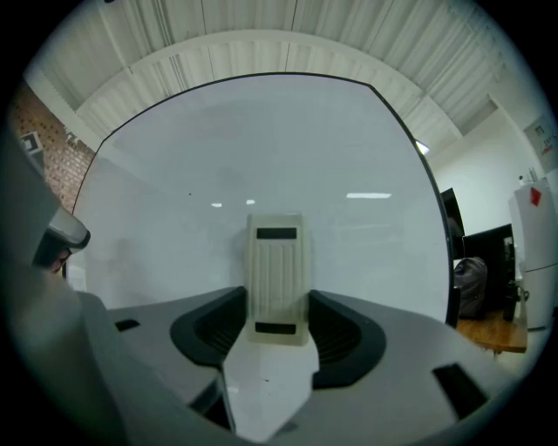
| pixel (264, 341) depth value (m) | 0.08 |
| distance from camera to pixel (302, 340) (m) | 0.08 |
